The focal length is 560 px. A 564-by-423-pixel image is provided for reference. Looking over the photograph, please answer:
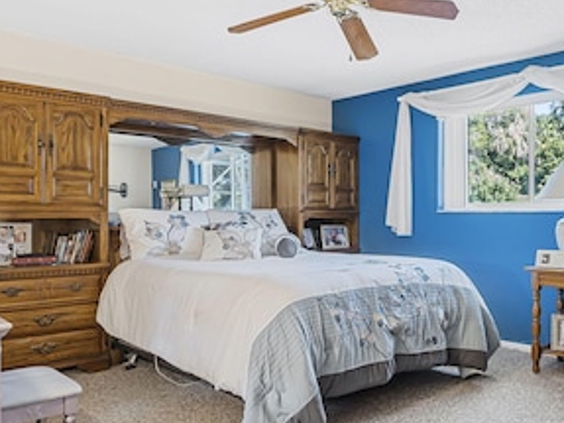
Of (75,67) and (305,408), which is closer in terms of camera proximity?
(305,408)

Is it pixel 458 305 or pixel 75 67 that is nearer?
pixel 458 305

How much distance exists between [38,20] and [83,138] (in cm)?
75

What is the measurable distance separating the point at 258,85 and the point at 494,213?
7.98ft

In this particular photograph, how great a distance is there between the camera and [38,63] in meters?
4.33

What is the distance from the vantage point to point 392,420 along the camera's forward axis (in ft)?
9.13

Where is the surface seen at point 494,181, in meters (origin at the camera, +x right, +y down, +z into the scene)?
(1.74, -0.25, 4.31)

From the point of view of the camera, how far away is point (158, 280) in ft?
12.4

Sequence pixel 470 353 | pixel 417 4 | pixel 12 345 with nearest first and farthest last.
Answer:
1. pixel 417 4
2. pixel 470 353
3. pixel 12 345

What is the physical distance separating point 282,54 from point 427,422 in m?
2.79

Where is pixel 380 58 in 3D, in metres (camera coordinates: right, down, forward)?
(0.76, -1.16, 4.19)

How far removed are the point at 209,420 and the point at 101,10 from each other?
7.98 ft

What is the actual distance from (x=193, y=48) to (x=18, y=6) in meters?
1.05

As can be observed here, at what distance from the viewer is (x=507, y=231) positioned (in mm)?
4115

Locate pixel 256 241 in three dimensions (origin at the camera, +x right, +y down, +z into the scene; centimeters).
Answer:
(-15, 22, 430)

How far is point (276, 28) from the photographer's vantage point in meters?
3.69

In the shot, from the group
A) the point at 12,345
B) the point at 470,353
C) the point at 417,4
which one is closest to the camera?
the point at 417,4

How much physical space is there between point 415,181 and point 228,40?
1945mm

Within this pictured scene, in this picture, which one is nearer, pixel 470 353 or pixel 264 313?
pixel 264 313

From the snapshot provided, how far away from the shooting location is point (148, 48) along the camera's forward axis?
4.38m

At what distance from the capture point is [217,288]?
3.19 metres

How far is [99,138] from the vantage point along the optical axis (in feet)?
13.9

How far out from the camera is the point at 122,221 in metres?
4.52
